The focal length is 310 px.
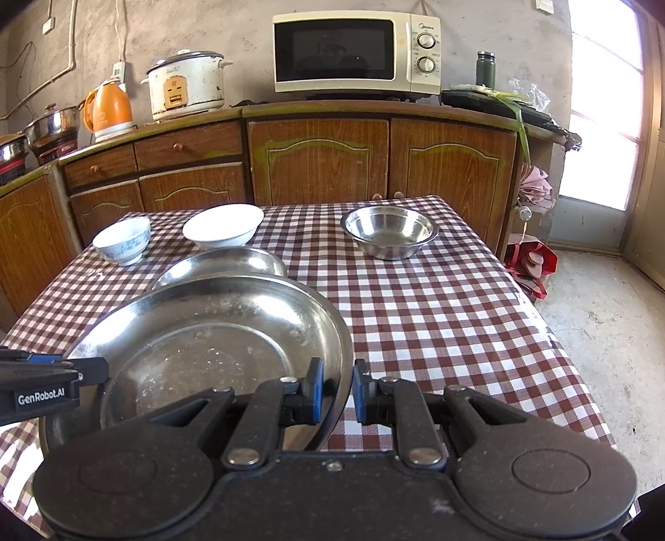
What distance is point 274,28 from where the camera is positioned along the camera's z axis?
2.047 ft

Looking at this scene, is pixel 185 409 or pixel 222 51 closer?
pixel 185 409

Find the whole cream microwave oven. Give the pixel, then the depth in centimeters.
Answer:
[355,52], 66.5 centimeters

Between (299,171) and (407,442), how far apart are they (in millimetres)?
834

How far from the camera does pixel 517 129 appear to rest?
0.657 m

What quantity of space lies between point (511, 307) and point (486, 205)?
1.800ft

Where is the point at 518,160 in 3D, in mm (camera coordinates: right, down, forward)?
(544, -383, 733)

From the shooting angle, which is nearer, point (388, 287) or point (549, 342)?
point (549, 342)

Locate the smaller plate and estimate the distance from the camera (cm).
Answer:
(220, 261), 48.8 cm

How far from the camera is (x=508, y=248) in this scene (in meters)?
1.075

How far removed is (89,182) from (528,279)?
171.9 centimetres

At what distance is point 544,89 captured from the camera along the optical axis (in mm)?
946

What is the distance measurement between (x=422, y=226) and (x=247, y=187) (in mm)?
548

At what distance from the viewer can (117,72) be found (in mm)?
922

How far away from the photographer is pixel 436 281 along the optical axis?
1.518 feet

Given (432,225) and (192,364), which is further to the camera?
(432,225)

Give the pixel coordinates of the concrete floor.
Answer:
[614, 316]

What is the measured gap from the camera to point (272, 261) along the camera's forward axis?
461 millimetres

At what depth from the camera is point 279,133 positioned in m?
0.747

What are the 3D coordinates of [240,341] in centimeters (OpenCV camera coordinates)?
(-6.3, 3.4, 20.0)
